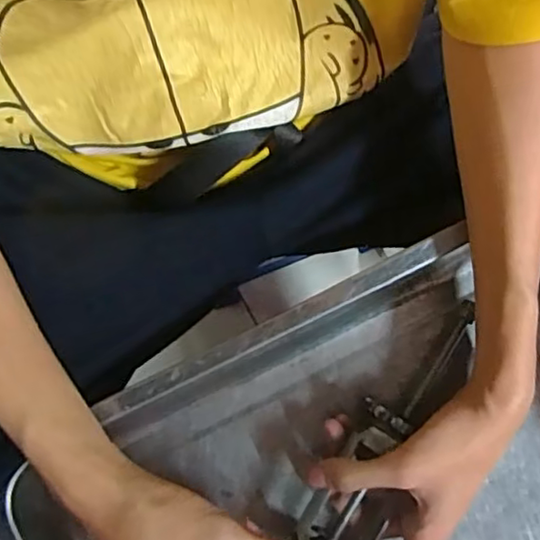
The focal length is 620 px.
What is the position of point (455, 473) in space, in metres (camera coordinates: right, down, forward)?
(0.105, 0.114, 0.329)

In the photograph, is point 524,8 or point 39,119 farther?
point 39,119

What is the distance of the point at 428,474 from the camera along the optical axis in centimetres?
32.8

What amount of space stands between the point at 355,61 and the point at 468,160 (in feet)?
0.38

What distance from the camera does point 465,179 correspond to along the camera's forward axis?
0.36 meters

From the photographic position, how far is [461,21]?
1.065 ft

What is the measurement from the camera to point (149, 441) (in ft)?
1.38

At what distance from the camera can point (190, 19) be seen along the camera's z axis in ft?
1.30

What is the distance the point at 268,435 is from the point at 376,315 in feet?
0.36

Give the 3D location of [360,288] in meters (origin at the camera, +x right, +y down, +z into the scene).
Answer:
(0.058, 0.012, 0.377)

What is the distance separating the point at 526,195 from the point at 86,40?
0.28m

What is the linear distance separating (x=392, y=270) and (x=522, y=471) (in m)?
0.17

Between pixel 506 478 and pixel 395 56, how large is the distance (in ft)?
0.97

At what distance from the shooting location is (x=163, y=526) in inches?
12.30

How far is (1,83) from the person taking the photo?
0.41 m

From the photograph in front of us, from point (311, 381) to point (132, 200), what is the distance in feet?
0.59

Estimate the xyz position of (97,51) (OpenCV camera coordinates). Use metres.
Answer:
(-0.100, -0.132, 0.403)

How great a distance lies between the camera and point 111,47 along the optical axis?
15.78 inches

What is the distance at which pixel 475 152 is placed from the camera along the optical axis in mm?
345
